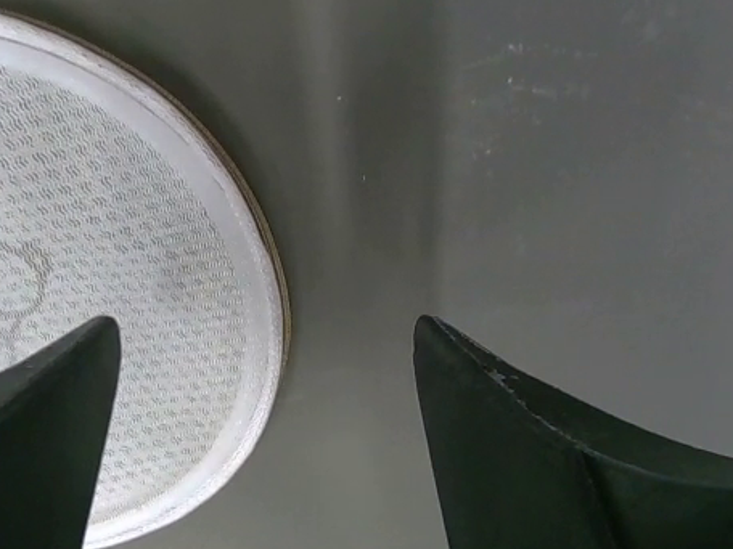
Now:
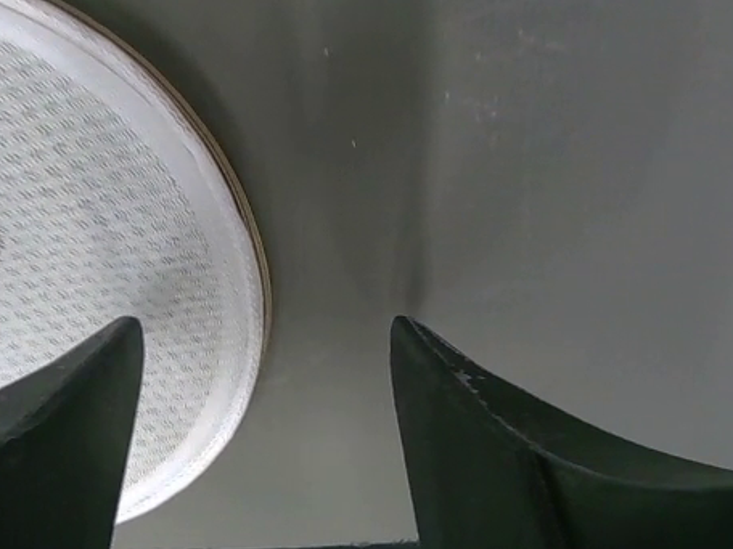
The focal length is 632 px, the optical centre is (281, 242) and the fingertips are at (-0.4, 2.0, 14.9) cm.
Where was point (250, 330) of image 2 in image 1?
[270, 346]
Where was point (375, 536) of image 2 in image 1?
out of view
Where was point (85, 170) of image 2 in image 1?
[127, 201]
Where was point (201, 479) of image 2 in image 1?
[224, 490]
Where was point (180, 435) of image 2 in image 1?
[205, 448]
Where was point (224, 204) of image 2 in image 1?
[248, 231]
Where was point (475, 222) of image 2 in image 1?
[477, 247]
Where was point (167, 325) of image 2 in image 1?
[195, 342]
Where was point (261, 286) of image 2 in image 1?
[281, 306]
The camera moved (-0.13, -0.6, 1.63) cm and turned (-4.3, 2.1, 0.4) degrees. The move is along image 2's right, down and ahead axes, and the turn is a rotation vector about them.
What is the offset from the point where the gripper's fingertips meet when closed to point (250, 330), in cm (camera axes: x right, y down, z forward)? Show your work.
Match in image 1: (270, 346)
Lens distortion: small
Without the rotation = (270, 346) rotated by (4.3, -2.1, -0.4) degrees = (248, 298)
Disparity in y = 298 - 330 = -32 px
Pixels from centre = 298 - 242 = 56 px
Depth = (focal length * move down - pixels from centre * move ahead) / disparity = (632 * (-0.6) - 56 * 1.63) / (-32) = (-379.2 - 91.28) / (-32) = -470.48 / (-32) = 14.7 cm
Right of the camera = (x - centre x) * depth / focal length = (250 - 281) * 14.7 / 632 = -0.7 cm
Down from the camera = (y - centre y) * depth / focal length = (330 - 242) * 14.7 / 632 = 2.0 cm
Offset = (right, down, depth) - fingertips = (-0.7, 2.0, 14.7) - (-0.4, 2.0, 14.9) = (-0.3, 0.0, -0.2) cm
Would closing now pinch that exact spot? yes
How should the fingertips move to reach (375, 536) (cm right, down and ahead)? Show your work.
Match in image 1: out of view, so can't triangulate
Depth by eye ~ 19.7 cm
Right of the camera ~ 3.0 cm
Down from the camera ~ 9.3 cm
Offset = (right, down, depth) - fingertips = (3.0, 9.3, 19.7) - (-0.4, 2.0, 14.9) = (3.4, 7.3, 4.8) cm
Would closing now pinch that exact spot? no
